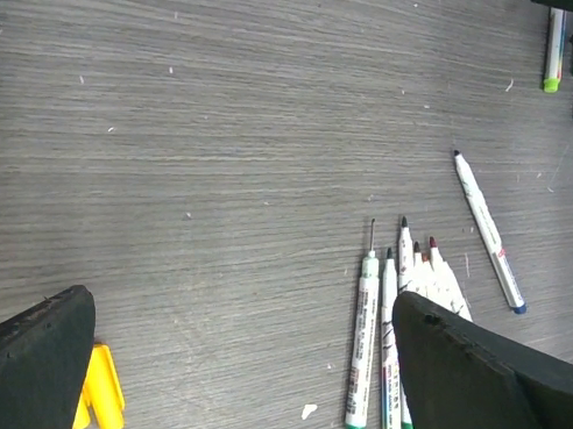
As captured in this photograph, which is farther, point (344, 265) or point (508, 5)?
point (508, 5)

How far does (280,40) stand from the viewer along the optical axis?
0.909ft

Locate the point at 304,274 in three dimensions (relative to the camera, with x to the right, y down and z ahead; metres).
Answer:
(0.010, 0.034, 0.281)

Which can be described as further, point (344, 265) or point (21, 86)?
point (344, 265)

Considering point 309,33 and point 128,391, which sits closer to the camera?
point 128,391

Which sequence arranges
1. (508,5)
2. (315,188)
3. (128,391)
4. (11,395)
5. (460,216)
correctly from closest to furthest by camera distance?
(11,395), (128,391), (315,188), (460,216), (508,5)

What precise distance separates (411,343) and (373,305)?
16.4 centimetres

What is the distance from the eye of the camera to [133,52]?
0.23 m

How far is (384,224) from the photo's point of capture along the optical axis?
1.028ft

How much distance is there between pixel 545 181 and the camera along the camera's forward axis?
0.40 m

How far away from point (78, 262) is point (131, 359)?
5.2 cm

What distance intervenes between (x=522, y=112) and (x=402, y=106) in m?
0.12

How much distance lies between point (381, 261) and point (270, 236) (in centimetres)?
8.0

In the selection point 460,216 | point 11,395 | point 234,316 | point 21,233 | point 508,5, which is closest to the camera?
point 11,395

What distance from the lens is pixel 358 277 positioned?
11.86 inches

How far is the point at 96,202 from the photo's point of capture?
0.728 ft

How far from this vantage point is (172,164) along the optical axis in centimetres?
24.2

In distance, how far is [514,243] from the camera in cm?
38.0

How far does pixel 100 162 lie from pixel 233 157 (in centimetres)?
6.7

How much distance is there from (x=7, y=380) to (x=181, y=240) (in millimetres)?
153

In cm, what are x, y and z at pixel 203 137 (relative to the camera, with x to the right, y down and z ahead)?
(-4.2, -3.8, 25.1)

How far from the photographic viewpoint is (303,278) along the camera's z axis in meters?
0.28

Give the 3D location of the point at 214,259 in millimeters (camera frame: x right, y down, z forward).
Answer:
(-37, 23, 252)
